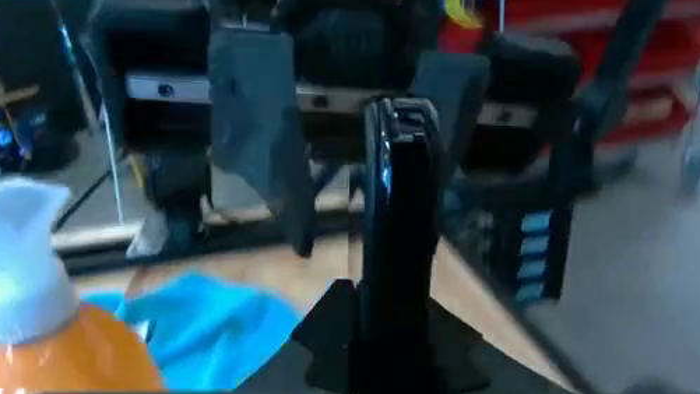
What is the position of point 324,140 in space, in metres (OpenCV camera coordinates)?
(-0.011, -0.024, 0.198)

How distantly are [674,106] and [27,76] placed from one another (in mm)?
4673

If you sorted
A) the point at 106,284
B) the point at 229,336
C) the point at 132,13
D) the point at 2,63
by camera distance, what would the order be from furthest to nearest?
the point at 2,63 > the point at 106,284 > the point at 229,336 > the point at 132,13

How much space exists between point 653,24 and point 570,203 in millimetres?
266

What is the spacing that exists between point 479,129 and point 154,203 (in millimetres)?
541

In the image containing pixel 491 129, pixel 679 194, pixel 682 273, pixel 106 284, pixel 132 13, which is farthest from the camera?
pixel 679 194

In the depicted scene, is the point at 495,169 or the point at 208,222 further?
the point at 208,222

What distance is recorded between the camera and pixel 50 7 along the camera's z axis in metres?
3.85

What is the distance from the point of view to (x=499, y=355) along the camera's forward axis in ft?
0.22

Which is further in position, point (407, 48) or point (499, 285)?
point (499, 285)

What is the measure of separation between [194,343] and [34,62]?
442.0 centimetres

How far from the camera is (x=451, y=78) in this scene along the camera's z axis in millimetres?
173

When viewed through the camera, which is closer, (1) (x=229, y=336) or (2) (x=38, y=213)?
(2) (x=38, y=213)

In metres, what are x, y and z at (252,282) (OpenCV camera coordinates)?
(-0.128, 0.112, 0.578)

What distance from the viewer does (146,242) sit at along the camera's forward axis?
2.156 ft

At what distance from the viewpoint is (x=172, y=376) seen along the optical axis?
0.42m

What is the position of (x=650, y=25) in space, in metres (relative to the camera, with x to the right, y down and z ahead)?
(0.400, -0.228, 0.630)

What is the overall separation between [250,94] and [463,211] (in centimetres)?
59.6

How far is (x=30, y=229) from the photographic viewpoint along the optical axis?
0.581ft

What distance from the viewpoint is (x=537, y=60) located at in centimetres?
18.5

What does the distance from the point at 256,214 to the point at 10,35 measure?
4.16 meters

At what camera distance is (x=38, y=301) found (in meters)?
0.18

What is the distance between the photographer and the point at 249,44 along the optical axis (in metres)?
0.16
